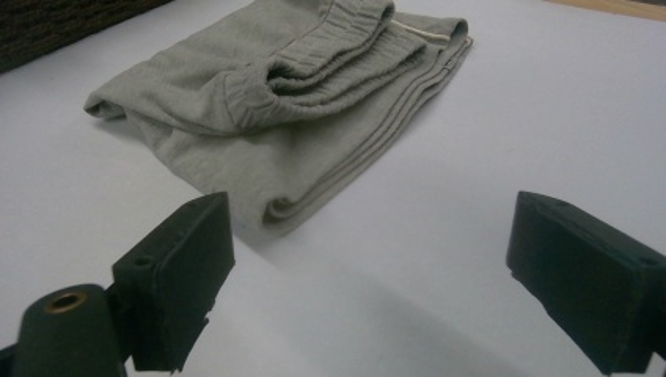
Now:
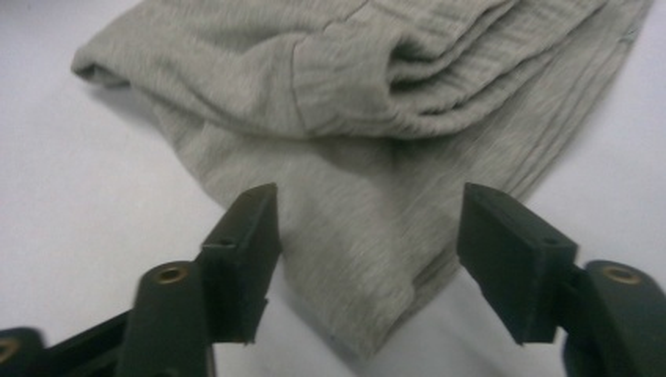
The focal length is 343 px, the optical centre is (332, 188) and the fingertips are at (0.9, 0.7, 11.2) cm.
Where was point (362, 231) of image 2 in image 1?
[266, 175]
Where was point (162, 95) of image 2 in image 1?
[146, 114]
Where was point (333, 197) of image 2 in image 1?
[251, 160]
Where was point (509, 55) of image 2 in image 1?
[357, 75]
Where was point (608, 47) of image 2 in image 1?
[433, 72]
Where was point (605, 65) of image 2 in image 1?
[428, 81]
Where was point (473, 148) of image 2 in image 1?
[342, 131]
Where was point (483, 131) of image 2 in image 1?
[349, 122]
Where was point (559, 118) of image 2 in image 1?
[394, 110]
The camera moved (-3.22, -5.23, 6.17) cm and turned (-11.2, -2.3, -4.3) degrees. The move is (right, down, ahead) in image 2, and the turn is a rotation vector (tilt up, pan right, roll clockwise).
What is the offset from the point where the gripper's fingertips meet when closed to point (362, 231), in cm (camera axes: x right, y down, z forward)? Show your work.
In image 1: (266, 175)
Lens distortion: small
With the camera's turn undone = (266, 175) rotated by (11.2, 2.3, 4.3) degrees = (282, 102)
Disparity in y = 102 − 231 = -129 px
Pixels from centre = 102 − 188 = -86 px
Depth = (focal length × move down − pixels from centre × move ahead) ÷ disparity = (343 × (-5.23) − (-86) × 6.17) ÷ (-129) = (-1793.89 − (-530.62)) ÷ (-129) = -1263.27 ÷ (-129) = 9.8 cm
Right of the camera = (x − centre x) × depth ÷ focal length = (362 − 332) × 9.8 ÷ 343 = 0.9 cm
Down from the camera = (y − centre y) × depth ÷ focal length = (231 − 188) × 9.8 ÷ 343 = 1.2 cm
From the fingertips = (right, down, depth) − fingertips = (0.9, 1.2, 9.8) − (0.9, 0.7, 11.2) = (0.0, 0.5, -1.4) cm
Is that point where the fingertips would close? yes
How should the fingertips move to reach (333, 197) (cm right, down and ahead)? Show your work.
In image 1: (251, 160)
Lens distortion: small
With the camera's turn undone = (251, 160) rotated by (11.2, 2.3, 4.3) degrees = (268, 85)
Disparity in y = 85 − 197 = -112 px
Pixels from centre = 85 − 188 = -103 px
Depth = (focal length × move down − pixels from centre × move ahead) ÷ disparity = (343 × (-5.23) − (-103) × 6.17) ÷ (-112) = (-1793.89 − (-635.51)) ÷ (-112) = -1158.38 ÷ (-112) = 10.3 cm
Right of the camera = (x − centre x) × depth ÷ focal length = (333 − 332) × 10.3 ÷ 343 = 0.0 cm
Down from the camera = (y − centre y) × depth ÷ focal length = (197 − 188) × 10.3 ÷ 343 = 0.3 cm
From the fingertips = (right, down, depth) − fingertips = (0.0, 0.3, 10.3) − (0.9, 0.7, 11.2) = (-0.9, -0.4, -0.9) cm
Is that point where the fingertips would close? yes
